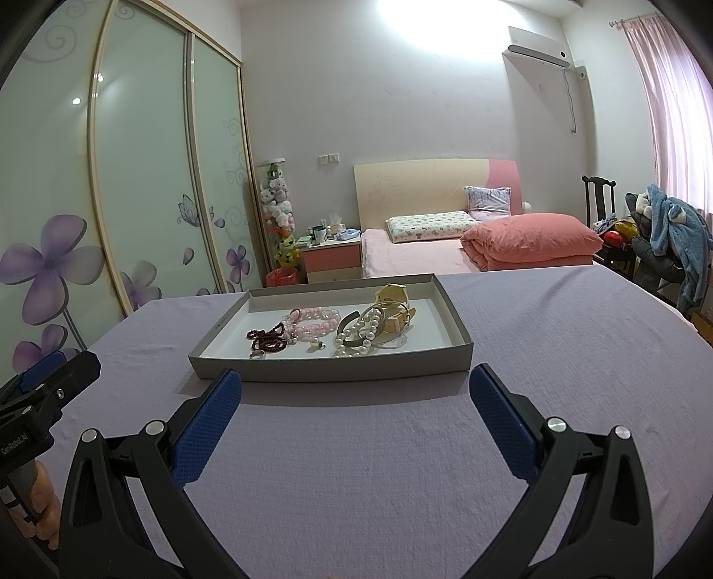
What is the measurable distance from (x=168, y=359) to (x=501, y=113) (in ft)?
9.21

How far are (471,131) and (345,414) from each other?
250.9 centimetres

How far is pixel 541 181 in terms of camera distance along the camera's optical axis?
6.779ft

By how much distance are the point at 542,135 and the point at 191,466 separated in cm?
304.4

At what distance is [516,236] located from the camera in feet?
3.61

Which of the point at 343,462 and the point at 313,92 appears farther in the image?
the point at 313,92

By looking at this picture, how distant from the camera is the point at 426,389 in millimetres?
253

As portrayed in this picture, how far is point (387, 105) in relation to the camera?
1929 mm

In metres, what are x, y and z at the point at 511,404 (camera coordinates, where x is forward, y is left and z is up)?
(0.072, -0.050, -0.037)

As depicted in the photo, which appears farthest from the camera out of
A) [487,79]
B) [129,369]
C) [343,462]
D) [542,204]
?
[542,204]

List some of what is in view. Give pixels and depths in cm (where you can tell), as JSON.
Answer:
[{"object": "pink bead bracelet", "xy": [312, 328]}, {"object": "shallow grey tray", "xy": [330, 370], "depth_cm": 26.9}, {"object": "pearl bracelet", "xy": [359, 341]}, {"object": "yellow watch", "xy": [395, 307], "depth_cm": 36.8}, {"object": "lilac tablecloth", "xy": [357, 468], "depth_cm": 18.1}, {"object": "dark red bead string", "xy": [268, 340]}]

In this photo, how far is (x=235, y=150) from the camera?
1.87m

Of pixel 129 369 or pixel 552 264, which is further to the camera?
pixel 552 264

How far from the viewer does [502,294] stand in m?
0.41

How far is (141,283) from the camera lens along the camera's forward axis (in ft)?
3.07

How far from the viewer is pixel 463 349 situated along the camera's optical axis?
0.832 ft

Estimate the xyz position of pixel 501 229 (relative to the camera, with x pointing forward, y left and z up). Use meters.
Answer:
(1.162, -0.694, 0.287)

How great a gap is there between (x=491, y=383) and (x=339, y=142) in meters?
2.35
